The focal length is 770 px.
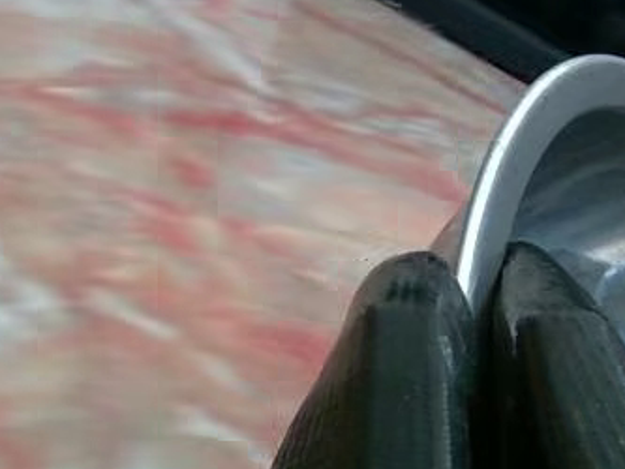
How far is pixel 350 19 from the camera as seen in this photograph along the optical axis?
2.486 ft

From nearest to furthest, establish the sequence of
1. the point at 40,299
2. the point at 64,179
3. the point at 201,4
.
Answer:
the point at 40,299, the point at 64,179, the point at 201,4

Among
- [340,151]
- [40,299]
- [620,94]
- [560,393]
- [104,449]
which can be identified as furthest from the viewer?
[340,151]

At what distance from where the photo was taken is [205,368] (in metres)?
0.306

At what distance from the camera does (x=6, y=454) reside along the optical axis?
9.70 inches

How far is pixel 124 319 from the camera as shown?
12.20 inches

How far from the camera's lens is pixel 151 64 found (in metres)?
0.494

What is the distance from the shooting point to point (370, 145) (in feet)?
1.751

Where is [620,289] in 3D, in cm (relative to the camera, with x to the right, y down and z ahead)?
(6.9, 1.3, 16.5)

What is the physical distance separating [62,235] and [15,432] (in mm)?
103

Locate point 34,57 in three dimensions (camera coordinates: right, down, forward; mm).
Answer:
(-153, -98, 444)

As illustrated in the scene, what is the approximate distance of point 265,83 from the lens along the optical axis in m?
0.546

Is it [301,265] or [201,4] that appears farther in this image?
[201,4]

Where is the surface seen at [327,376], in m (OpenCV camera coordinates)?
(0.001, 0.013, 0.071)

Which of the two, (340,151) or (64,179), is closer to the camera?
(64,179)

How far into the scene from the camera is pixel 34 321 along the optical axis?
292 mm

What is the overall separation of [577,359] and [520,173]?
3.8cm

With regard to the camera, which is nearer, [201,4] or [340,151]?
[340,151]

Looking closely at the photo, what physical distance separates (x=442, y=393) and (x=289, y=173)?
15.56 inches

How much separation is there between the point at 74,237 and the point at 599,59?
0.259 m

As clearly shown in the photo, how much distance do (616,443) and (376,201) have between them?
41.3cm

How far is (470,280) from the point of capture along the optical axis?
3.47 inches

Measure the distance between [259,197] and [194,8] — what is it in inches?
9.69
